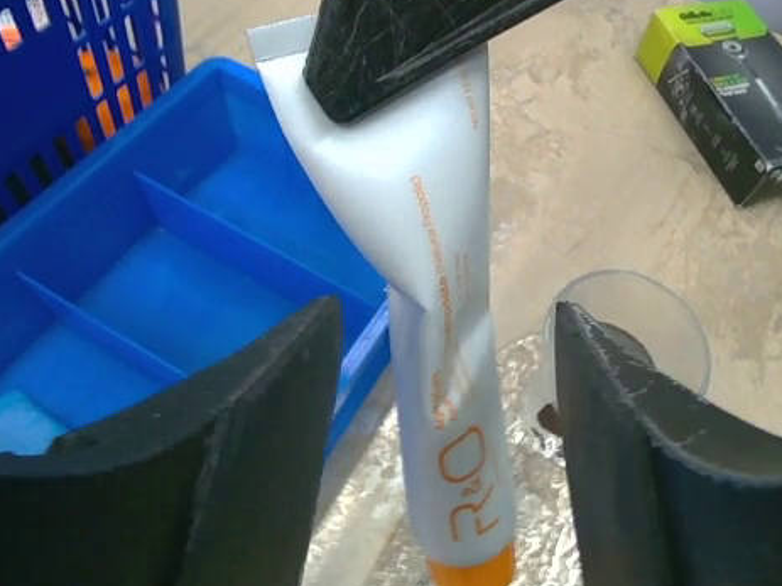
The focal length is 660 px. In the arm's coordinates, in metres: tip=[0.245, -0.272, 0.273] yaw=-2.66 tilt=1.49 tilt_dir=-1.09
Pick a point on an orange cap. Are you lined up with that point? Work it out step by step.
Orange cap: at (473, 585)
Spot straight below the gripper: (445, 318)
Offset right in the image ≈ 0.012 m
Offset up in the image ≈ -0.046 m
Image right, in the arm's axes = (cos(yaw), sin(yaw)) = (cos(-2.66), sin(-2.66)) = (-0.886, -0.463)
Image up, in the arm's axes = (-sin(yaw), cos(yaw)) = (0.463, -0.886)
Move = offset right × image right + offset up × image up = 0.012 × (-0.886, -0.463) + (-0.046) × (0.463, -0.886) = (-0.032, 0.035) m
New position = tip + move = (0.245, -0.272) + (-0.032, 0.035) = (0.213, -0.237) m
Distance to move = √((-0.032)² + 0.035²) = 0.047 m
Lined up (within 0.02 m)? 0.047 ≥ 0.02, so no
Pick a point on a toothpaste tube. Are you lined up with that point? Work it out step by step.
Toothpaste tube: at (401, 178)
Spot straight below the gripper: (445, 318)
Offset right in the image ≈ -0.011 m
Offset up in the image ≈ 0.016 m
Image right, in the arm's axes = (cos(yaw), sin(yaw)) = (cos(-2.66), sin(-2.66)) = (-0.886, -0.463)
Image up, in the arm's axes = (-sin(yaw), cos(yaw)) = (0.463, -0.886)
Move = offset right × image right + offset up × image up = -0.011 × (-0.886, -0.463) + 0.016 × (0.463, -0.886) = (0.017, -0.009) m
New position = tip + move = (0.245, -0.272) + (0.017, -0.009) = (0.262, -0.281) m
Distance to move = √(0.017² + (-0.009)²) = 0.019 m
Lined up (within 0.02 m)? 0.019 < 0.02, so yes
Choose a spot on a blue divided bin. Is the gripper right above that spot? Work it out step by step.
Blue divided bin: at (188, 237)
Spot straight below the gripper: (445, 318)
Offset right in the image ≈ -0.159 m
Offset up in the image ≈ 0.170 m
Image right, in the arm's axes = (cos(yaw), sin(yaw)) = (cos(-2.66), sin(-2.66)) = (-0.886, -0.463)
Image up, in the arm's axes = (-sin(yaw), cos(yaw)) = (0.463, -0.886)
Move = offset right × image right + offset up × image up = -0.159 × (-0.886, -0.463) + 0.170 × (0.463, -0.886) = (0.220, -0.077) m
New position = tip + move = (0.245, -0.272) + (0.220, -0.077) = (0.465, -0.349) m
Distance to move = √(0.220² + (-0.077)²) = 0.233 m
Lined up (within 0.02 m)? 0.233 ≥ 0.02, so no
